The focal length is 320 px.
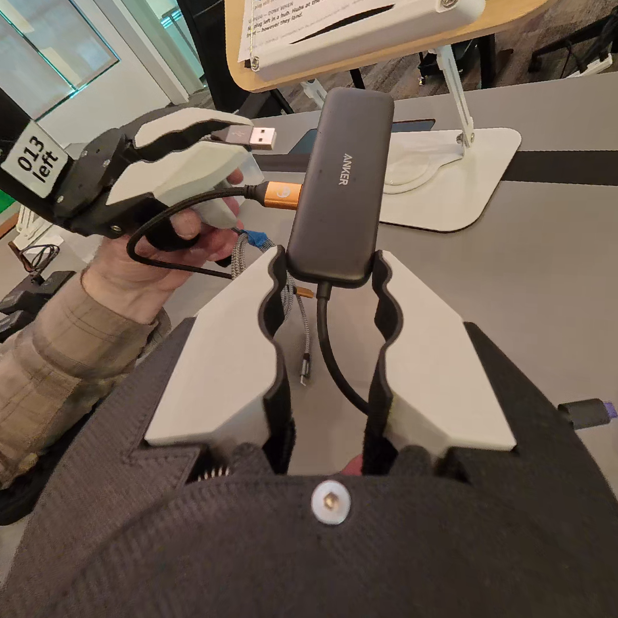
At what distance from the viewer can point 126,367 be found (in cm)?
34.6

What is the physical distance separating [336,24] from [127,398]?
30.3 cm

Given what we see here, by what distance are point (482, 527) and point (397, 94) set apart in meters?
2.476

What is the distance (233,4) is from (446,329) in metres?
0.429

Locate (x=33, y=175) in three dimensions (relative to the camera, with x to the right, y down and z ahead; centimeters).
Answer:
(-17.6, -8.7, 21.1)

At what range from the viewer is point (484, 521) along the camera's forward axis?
0.160 ft

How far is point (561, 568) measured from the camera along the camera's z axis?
0.044 m

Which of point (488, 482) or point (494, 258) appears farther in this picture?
point (494, 258)

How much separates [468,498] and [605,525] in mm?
23

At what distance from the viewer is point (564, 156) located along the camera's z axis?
0.952 ft

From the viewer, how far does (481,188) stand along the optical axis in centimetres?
31.3

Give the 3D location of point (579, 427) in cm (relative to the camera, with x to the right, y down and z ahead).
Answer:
(14.9, 6.4, 17.1)

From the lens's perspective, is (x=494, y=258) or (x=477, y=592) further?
(x=494, y=258)

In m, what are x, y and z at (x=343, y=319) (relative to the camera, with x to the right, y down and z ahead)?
(0.035, 0.008, 0.314)

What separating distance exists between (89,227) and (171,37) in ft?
18.569

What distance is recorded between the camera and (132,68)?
14.003 ft

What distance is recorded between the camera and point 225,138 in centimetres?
17.0

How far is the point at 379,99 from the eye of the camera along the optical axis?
6.63 inches

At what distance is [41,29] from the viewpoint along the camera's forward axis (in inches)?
143.39

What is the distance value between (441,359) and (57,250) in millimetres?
1240
